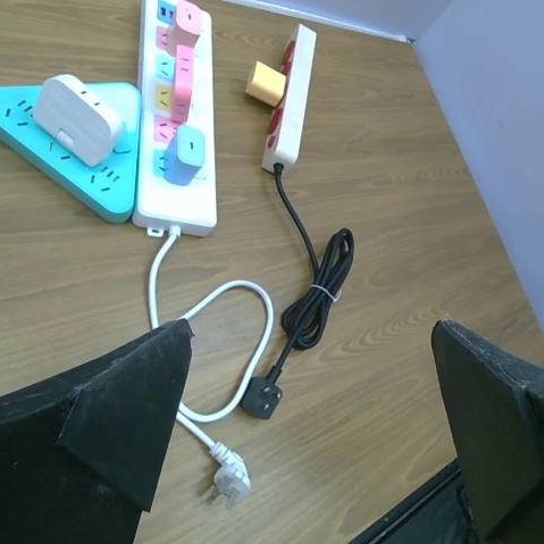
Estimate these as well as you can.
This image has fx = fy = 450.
Q1. If columns are counted from the image's left edge, is the plug at (261, 398)'s column number minus the power strip at (175, 187)'s positive or negative?
A1. positive

Q2. If a vertical line through the gripper splits the frame and I delete the piece holding the plug at (261, 398), is it the left or right piece that gets deleted?
A2. left

Q3. Using clock directions with 12 straight ahead, is the power strip at (175, 187) nearer 9 o'clock or 3 o'clock for someone in front of the camera facing it?
A3. 3 o'clock

